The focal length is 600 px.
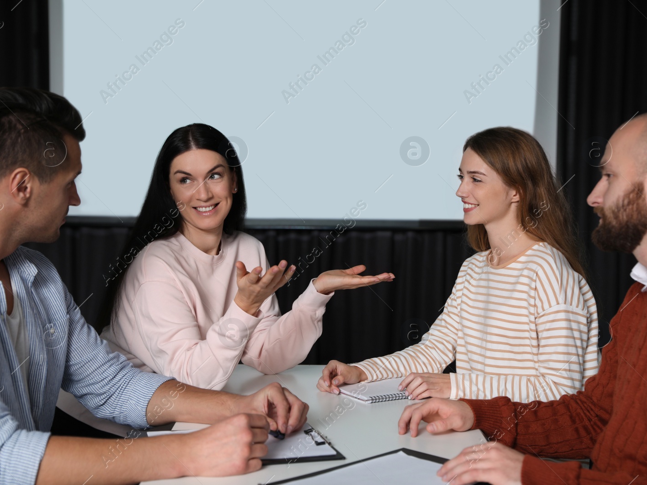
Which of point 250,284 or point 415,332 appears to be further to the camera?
point 415,332

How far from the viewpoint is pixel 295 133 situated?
3596mm

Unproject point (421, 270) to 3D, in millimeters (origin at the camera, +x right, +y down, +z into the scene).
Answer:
(616, 177, 3741)

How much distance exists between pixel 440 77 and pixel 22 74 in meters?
2.48

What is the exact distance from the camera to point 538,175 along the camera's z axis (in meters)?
1.85

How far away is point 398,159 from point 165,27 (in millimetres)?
1590

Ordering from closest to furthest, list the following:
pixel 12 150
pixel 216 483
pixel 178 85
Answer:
pixel 216 483
pixel 12 150
pixel 178 85

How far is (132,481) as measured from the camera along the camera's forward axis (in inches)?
40.1

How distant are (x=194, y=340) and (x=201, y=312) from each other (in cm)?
19

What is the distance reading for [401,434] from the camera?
1.24 meters

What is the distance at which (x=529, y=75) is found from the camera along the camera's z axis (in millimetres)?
3672

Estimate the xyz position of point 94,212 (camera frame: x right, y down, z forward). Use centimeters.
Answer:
(-139, -19, 363)

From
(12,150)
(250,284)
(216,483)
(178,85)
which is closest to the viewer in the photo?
(216,483)

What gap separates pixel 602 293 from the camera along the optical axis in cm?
374

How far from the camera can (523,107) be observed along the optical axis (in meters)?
3.67

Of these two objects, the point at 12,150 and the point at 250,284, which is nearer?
the point at 12,150

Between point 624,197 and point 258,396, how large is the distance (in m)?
0.85

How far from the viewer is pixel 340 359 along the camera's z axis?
3717 millimetres

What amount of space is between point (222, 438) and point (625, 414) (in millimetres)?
799

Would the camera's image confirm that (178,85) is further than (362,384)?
Yes

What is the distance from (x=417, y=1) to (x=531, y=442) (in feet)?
9.61

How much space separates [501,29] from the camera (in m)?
3.61

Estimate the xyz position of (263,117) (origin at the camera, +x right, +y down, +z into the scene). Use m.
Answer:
(-0.36, -0.74, 3.56)
